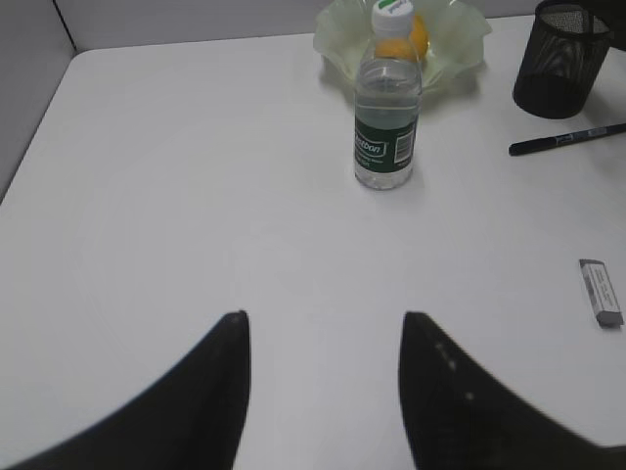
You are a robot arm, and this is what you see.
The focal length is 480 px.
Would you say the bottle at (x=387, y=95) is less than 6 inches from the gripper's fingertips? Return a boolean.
false
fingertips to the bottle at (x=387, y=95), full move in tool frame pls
2.3 inches to the right; 1.1 inches up; 12.2 inches forward
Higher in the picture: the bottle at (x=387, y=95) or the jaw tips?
the bottle at (x=387, y=95)
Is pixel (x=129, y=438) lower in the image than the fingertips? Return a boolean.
true
